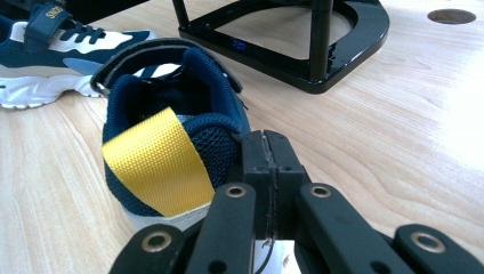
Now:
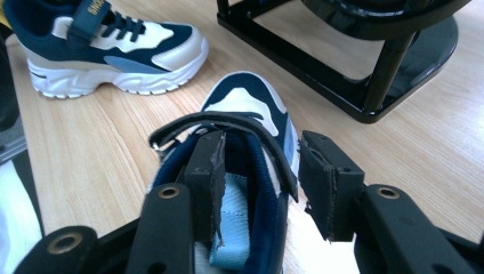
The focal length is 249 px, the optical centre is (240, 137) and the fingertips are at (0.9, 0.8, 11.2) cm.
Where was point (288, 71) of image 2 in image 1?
[243, 63]
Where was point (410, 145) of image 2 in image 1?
[358, 106]
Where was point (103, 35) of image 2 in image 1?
[61, 39]
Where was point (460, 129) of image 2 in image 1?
[401, 88]
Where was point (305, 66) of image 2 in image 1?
[257, 56]
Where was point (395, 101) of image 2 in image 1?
[340, 71]
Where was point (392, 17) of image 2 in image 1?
out of view
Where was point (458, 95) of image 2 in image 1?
[396, 64]
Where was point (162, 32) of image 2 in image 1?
[122, 37]
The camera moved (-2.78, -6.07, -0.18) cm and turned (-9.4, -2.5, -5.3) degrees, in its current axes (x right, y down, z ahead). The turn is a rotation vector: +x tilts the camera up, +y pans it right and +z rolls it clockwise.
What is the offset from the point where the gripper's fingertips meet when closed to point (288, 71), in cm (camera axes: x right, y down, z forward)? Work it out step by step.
In image 1: (243, 63)
Lens distortion: small
With the camera's turn undone = (243, 63) rotated by (9.4, 2.5, 5.3) degrees = (264, 17)
Parallax in y = 17 − 71 = -54 px
Pixels from centre = 17 − 137 = -120 px
Depth = (focal length × move down − pixels from centre × move ahead) / parallax = (249 × (-6.07) − (-120) × (-0.18)) / (-54) = (-1511.43 − 21.6) / (-54) = -1533.03 / (-54) = 28.4 cm
Right of the camera = (x − centre x) × depth / focal length = (288 − 240) × 28.4 / 249 = 5.5 cm
Down from the camera = (y − centre y) × depth / focal length = (71 − 137) × 28.4 / 249 = -7.5 cm
Offset = (right, down, depth) − fingertips = (5.5, -7.5, 28.4) − (0.9, 0.8, 11.2) = (4.6, -8.3, 17.2) cm
Is that point where the fingertips would close? no
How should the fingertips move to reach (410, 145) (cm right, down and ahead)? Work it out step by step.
In image 1: (358, 106)
Lens distortion: small
With the camera's turn undone = (358, 106) rotated by (9.4, 2.5, 5.3) degrees = (380, 74)
Parallax in y = 74 − 145 = -71 px
Pixels from centre = 74 − 137 = -63 px
Depth = (focal length × move down − pixels from centre × move ahead) / parallax = (249 × (-6.07) − (-63) × (-0.18)) / (-71) = (-1511.43 − 11.34) / (-71) = -1522.77 / (-71) = 21.4 cm
Right of the camera ≈ 14.8 cm
Down from the camera ≈ 0.7 cm
Offset = (right, down, depth) − fingertips = (14.8, 0.7, 21.4) − (0.9, 0.8, 11.2) = (13.9, -0.1, 10.2) cm
Is that point where the fingertips would close? no
